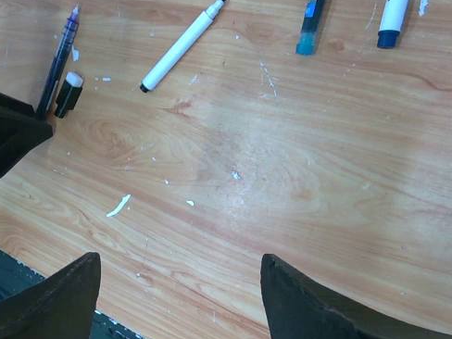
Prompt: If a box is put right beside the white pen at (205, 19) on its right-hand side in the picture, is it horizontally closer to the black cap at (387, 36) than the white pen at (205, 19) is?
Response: Yes.

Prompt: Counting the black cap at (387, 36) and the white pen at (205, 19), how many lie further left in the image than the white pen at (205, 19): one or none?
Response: None.

